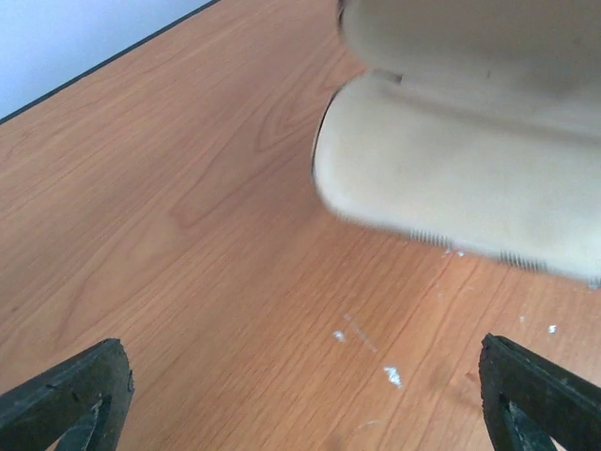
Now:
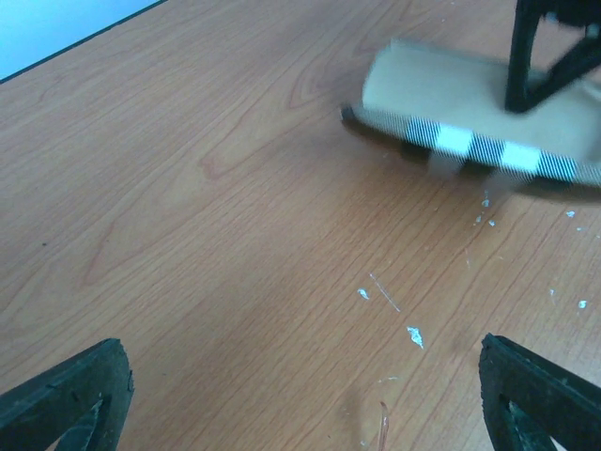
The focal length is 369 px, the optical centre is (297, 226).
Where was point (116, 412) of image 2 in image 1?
on the gripper
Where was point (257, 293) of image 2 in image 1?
[234, 344]
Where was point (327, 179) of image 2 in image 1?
[298, 221]
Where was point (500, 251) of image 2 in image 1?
[470, 281]
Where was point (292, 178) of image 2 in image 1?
[263, 222]
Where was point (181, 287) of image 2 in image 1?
[157, 344]
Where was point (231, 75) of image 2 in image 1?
[199, 121]
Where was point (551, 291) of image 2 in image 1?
[521, 318]
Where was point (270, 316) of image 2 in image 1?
[248, 367]
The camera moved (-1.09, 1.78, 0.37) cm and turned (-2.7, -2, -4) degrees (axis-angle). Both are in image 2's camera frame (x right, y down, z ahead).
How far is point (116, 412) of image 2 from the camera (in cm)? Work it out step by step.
In image 1: it moves with the camera, so can't triangulate
Depth ≈ 8.9 cm
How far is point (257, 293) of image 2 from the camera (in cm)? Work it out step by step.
In image 1: (234, 344)
Lens distortion: small
Corrected for the turn = (234, 344) rotated by (2.7, 2, 4) degrees = (241, 320)
Disparity in y = 320 - 293 = 27 px
Pixels from centre = 320 - 226 = 94 px
Depth = (focal length · move down - pixels from centre · move ahead) / disparity = (369 · 1.78 - 94 · 0.37) / 27 = (656.82 - 34.78) / 27 = 622.04 / 27 = 23.0 cm
